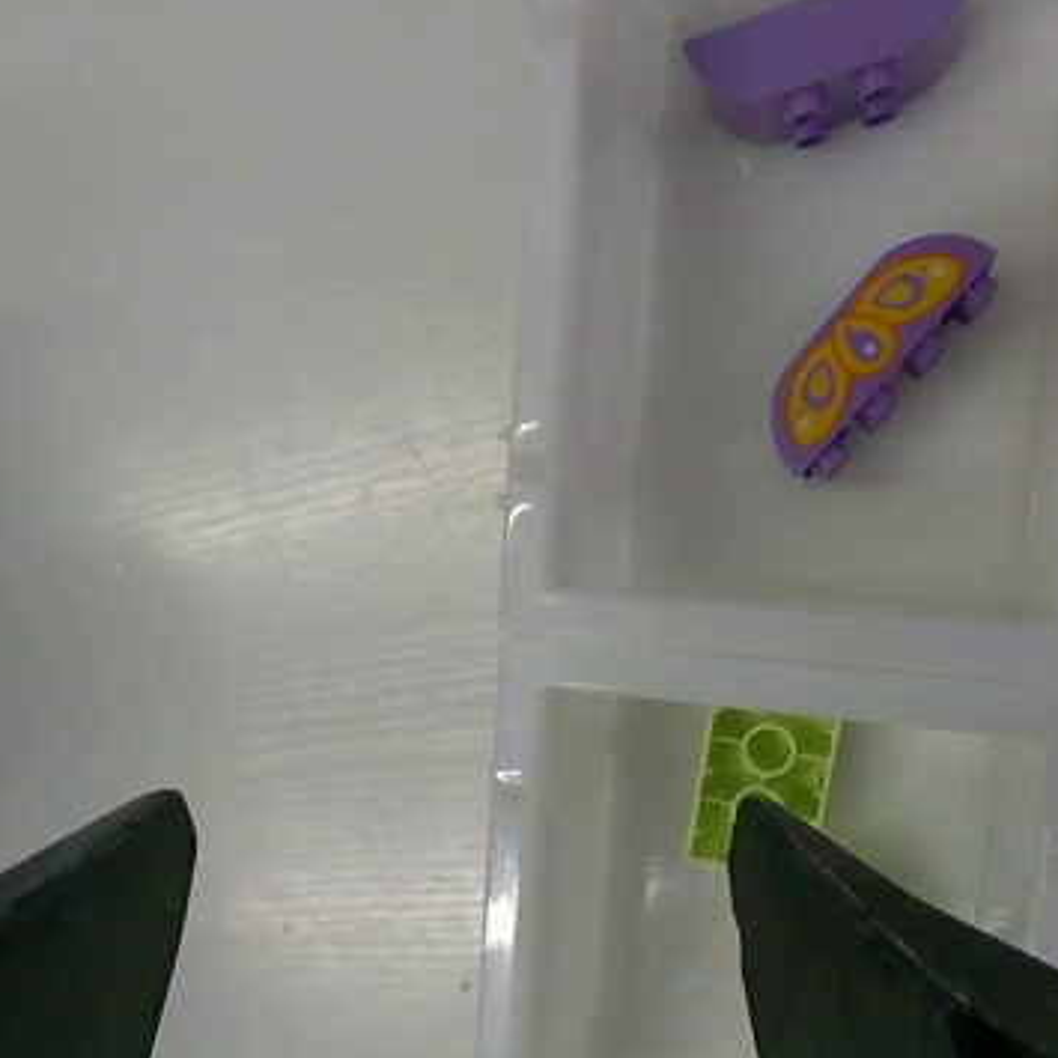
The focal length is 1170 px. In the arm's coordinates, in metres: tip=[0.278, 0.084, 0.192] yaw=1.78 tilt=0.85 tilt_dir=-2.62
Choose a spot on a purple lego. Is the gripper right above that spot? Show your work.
Purple lego: pixel (853, 49)
Where the gripper would land: (700, 695)
Offset right in the picture ≈ 0.038 m
Offset up in the picture ≈ 0.146 m
Picture right, in the arm's axes = (cos(yaw), sin(yaw)) = (cos(1.78), sin(1.78)) = (-0.208, 0.978)
Picture up, in the arm's axes = (-sin(yaw), cos(yaw)) = (-0.978, -0.208)
Move = offset right · picture right + offset up · picture up = 0.038 · (-0.208, 0.978) + 0.146 · (-0.978, -0.208) = (-0.151, 0.007) m
Goal = tip + move = (0.278, 0.084) + (-0.151, 0.007) = (0.127, 0.091) m
Length of the move = √((-0.151)² + 0.007²) = 0.151 m
Lined up (within 0.02 m)? 0.151 ≥ 0.02, so no
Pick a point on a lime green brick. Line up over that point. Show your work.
Lime green brick: pixel (776, 755)
Where the gripper would land: (700, 695)
Offset right in the picture ≈ 0.022 m
Offset up in the picture ≈ -0.012 m
Picture right, in the arm's axes = (cos(yaw), sin(yaw)) = (cos(1.78), sin(1.78)) = (-0.208, 0.978)
Picture up, in the arm's axes = (-sin(yaw), cos(yaw)) = (-0.978, -0.208)
Move = offset right · picture right + offset up · picture up = 0.022 · (-0.208, 0.978) + (-0.012) · (-0.978, -0.208) = (0.007, 0.024) m
Goal = tip + move = (0.278, 0.084) + (0.007, 0.024) = (0.285, 0.108) m
Length of the move = √(0.007² + 0.024²) = 0.025 m
Lined up before moving (within 0.02 m)? 0.025 ≥ 0.02, so no
